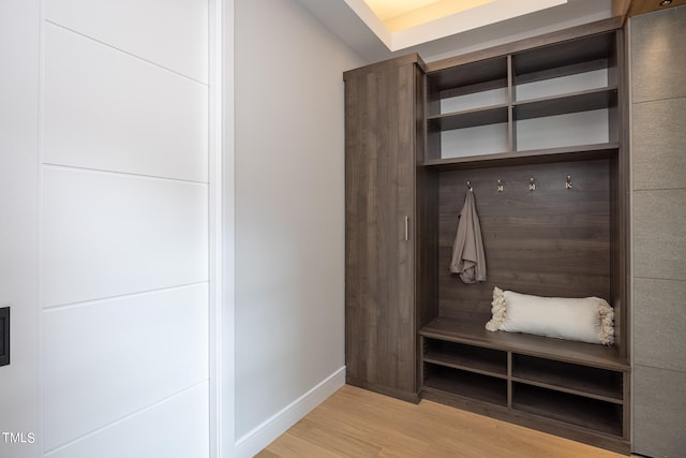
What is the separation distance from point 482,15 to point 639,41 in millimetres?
925

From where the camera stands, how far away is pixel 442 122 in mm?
2506

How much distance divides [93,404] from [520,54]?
9.13 ft

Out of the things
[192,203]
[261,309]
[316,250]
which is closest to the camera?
[192,203]

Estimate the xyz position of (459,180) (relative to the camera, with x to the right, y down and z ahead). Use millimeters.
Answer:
(910, -378, 2635)

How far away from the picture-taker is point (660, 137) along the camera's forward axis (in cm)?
166

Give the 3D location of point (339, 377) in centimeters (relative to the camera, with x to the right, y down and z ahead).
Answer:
(-3, 108, 245)

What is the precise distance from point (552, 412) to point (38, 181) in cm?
267

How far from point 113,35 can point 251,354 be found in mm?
1496

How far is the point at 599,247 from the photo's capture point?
2.22 metres

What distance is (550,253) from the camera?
2.36 meters

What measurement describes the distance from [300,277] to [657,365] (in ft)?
6.27

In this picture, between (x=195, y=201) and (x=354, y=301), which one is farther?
(x=354, y=301)

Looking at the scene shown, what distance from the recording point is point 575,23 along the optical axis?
7.25 ft

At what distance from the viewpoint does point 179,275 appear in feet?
4.77

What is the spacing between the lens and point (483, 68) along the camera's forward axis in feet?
7.54

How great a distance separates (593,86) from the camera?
220 centimetres

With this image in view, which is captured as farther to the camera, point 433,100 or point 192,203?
point 433,100

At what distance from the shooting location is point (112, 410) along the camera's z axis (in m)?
1.23

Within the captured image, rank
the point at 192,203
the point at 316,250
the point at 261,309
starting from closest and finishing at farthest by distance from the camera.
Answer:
1. the point at 192,203
2. the point at 261,309
3. the point at 316,250

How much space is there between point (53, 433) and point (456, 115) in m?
2.55

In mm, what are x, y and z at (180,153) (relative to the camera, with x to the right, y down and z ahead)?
(-704, -325, 1459)
